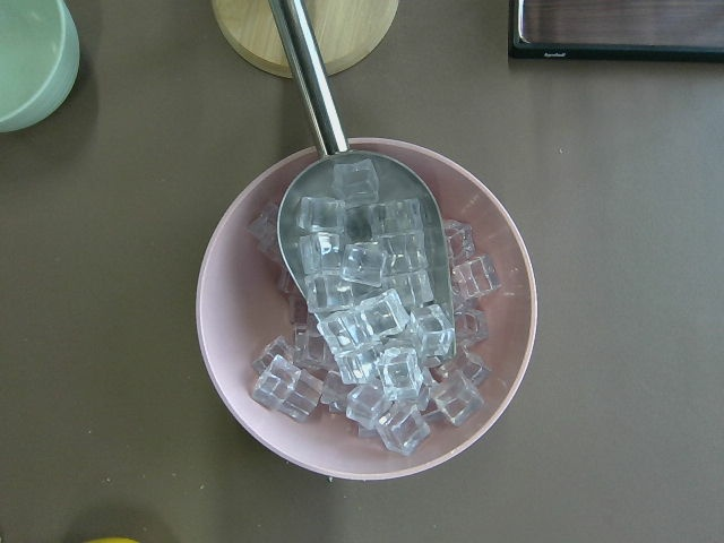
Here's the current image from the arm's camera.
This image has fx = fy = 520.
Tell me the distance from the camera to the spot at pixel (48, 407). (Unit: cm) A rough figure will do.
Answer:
41 centimeters.
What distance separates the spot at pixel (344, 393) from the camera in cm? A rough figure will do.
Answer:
33 centimeters.
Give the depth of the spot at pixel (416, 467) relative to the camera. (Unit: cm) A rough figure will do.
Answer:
30 centimeters.
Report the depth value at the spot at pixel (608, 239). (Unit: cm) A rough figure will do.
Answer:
40 centimeters.
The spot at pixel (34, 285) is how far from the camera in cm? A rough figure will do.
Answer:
41 centimeters.
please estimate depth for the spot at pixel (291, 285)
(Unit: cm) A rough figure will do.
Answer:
38 centimeters.
